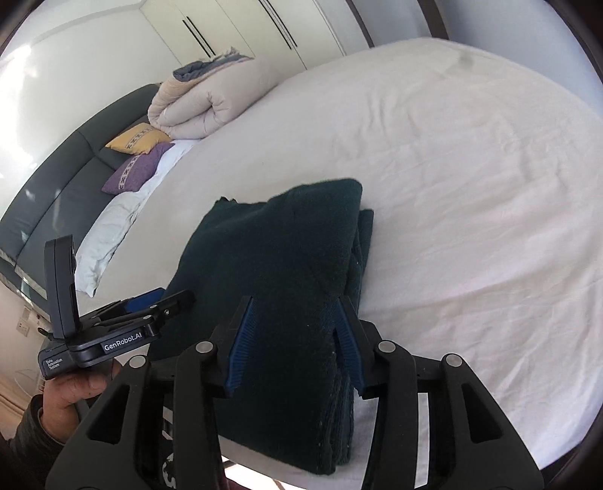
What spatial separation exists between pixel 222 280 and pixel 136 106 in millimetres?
1900

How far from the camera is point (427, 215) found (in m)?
0.198

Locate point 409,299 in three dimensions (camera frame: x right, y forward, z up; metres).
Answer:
(0.089, 0.161, -0.043)

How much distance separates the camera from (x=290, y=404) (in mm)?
122

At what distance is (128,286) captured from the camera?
0.445 m

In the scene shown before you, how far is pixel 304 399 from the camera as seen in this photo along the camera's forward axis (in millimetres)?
121

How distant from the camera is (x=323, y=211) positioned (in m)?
0.215

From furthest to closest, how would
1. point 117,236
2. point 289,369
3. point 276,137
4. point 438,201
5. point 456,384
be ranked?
point 117,236 → point 276,137 → point 438,201 → point 289,369 → point 456,384

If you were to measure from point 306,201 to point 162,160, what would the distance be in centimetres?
114.1

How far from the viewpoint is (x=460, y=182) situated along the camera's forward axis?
0.638ft

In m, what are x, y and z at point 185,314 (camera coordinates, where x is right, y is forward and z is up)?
(-0.113, 0.216, -0.074)

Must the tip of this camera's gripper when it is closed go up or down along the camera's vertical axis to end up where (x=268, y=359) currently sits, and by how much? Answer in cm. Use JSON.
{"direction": "down", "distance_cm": 4.5}

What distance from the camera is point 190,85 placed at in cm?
89.7

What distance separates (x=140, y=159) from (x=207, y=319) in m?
1.252

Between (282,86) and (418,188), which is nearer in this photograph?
(418,188)

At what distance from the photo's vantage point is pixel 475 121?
229mm

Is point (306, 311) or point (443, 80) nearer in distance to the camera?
point (306, 311)

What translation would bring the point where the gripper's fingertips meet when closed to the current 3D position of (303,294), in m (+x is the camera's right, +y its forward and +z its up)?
(0.005, 0.042, -0.002)

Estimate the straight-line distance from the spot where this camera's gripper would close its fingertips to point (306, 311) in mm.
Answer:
36

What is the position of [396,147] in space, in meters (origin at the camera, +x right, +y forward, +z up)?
(0.142, 0.283, 0.134)

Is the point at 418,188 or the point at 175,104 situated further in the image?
the point at 175,104

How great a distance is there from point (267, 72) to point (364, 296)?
1.393 m

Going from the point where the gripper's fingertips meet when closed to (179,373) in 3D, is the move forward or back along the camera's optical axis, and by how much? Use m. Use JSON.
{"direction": "back", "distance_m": 0.068}

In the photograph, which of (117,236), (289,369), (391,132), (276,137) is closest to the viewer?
(289,369)

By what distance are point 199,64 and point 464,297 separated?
4.776ft

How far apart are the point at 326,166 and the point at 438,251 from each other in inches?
8.69

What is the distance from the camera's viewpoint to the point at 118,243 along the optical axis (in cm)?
78.1
